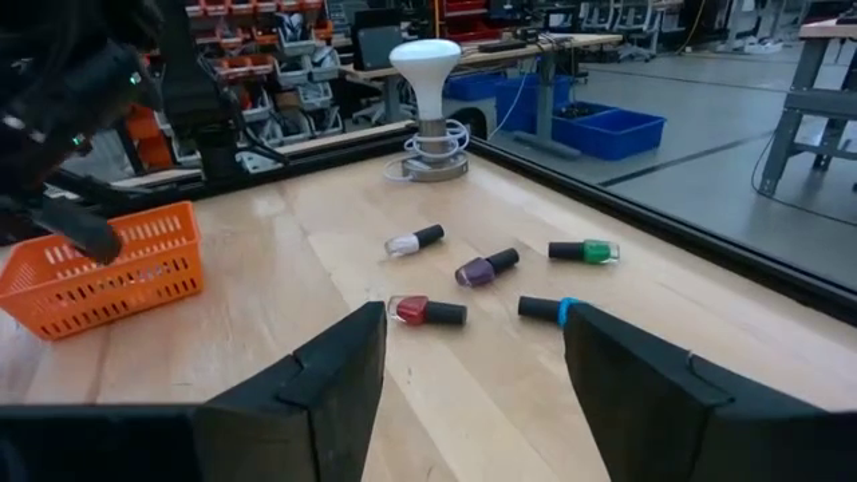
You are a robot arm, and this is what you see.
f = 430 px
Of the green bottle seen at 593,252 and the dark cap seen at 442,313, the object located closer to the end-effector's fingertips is the dark cap.
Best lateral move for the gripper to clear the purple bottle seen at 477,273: left.
